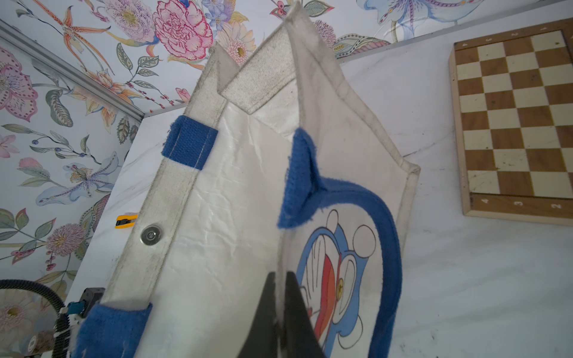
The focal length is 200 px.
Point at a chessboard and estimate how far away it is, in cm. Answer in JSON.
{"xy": [512, 69], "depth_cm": 25.8}
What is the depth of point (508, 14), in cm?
33.5
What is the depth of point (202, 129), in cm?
17.1
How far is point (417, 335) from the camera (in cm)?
23.0
